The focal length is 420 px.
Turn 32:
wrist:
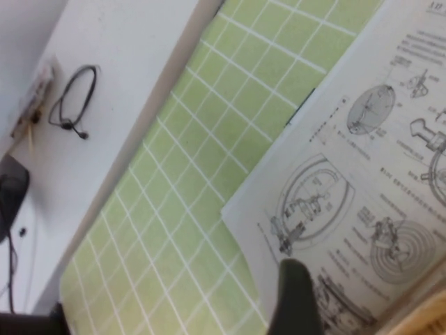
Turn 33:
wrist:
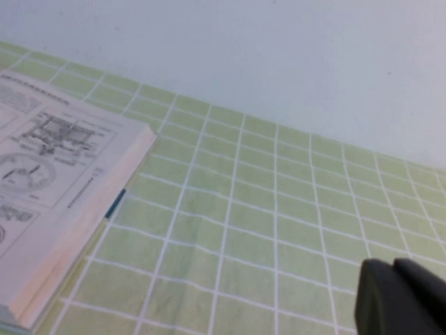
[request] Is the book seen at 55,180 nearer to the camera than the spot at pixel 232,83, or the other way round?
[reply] The book seen at 55,180 is nearer the lens.
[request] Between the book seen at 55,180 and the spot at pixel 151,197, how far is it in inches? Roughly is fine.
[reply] They're about 3 inches apart.
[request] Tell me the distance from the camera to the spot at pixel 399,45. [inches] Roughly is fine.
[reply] Depth: 20 inches.
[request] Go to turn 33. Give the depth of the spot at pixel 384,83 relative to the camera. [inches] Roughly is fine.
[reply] Its depth is about 22 inches.
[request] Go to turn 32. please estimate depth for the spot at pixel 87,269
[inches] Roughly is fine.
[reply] It's roughly 23 inches from the lens.
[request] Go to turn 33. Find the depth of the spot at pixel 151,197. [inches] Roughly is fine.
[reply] It's about 15 inches away.
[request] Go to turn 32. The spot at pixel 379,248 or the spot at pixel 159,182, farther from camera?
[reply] The spot at pixel 159,182, by depth.
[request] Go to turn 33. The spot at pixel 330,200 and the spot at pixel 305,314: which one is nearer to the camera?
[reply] The spot at pixel 305,314 is in front.
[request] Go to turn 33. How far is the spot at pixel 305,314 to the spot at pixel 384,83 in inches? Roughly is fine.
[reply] Looks like 14 inches.
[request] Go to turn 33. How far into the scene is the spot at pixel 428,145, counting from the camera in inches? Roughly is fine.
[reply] Roughly 24 inches from the viewpoint.
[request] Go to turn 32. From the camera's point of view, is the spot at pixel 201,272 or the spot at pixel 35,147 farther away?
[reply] The spot at pixel 35,147, by depth.
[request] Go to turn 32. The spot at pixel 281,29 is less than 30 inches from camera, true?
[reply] yes
